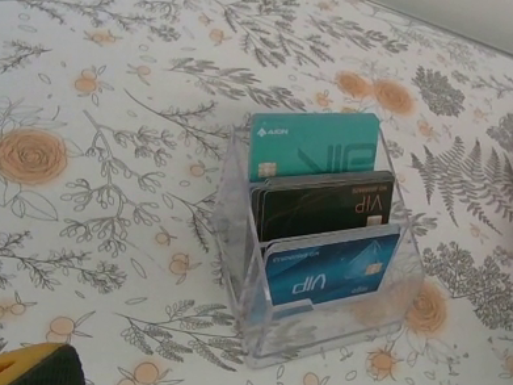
Looking down from my wrist, is the card holder located at (293, 330) off to my left? Return JSON.
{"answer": true}
Is the gripper currently to the right of the teal credit card located at (305, 143), so that it must move left? Return JSON.
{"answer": true}
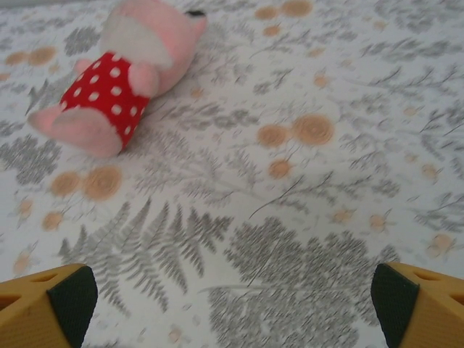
Looking down from my wrist, is the pink plush toy located at (148, 40) off to my left? Return JSON.
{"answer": true}
